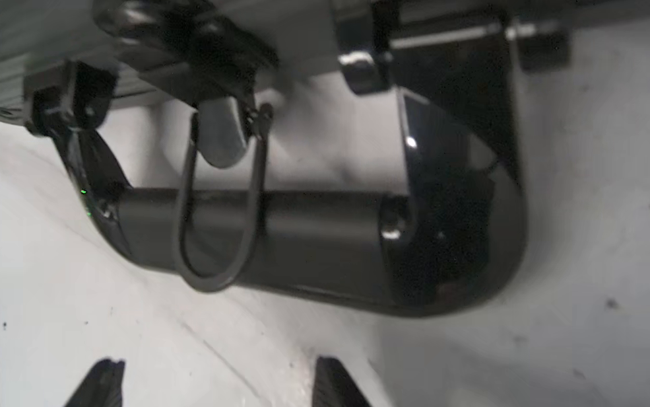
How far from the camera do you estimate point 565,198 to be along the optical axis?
110mm

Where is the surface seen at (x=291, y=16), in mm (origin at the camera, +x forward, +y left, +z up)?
(91, 7, 37)

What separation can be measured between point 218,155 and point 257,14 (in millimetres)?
44

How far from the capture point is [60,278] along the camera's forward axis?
0.637 ft

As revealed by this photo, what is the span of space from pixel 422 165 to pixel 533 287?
1.62 inches

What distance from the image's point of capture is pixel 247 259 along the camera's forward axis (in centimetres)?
11.0

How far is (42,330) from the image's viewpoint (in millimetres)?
194

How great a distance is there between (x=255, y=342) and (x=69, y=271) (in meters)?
0.109

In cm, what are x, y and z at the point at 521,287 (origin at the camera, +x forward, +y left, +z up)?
(11.2, -4.0, -1.5)

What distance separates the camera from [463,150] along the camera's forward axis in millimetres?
85

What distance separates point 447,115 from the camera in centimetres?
8.2

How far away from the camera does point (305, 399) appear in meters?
0.131

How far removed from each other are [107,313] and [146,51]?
0.410 ft

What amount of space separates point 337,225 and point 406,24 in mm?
43

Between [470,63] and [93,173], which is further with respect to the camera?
[93,173]

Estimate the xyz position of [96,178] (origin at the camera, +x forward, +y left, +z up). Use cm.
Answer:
(13.5, 7.5, 0.7)

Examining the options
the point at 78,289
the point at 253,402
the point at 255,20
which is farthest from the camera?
the point at 78,289

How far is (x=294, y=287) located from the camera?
0.112 m

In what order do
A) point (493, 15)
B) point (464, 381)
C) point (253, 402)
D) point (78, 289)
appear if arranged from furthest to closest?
point (78, 289), point (253, 402), point (464, 381), point (493, 15)

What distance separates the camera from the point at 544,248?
111mm

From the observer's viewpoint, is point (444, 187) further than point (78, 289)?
No

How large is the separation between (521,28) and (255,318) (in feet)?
0.341
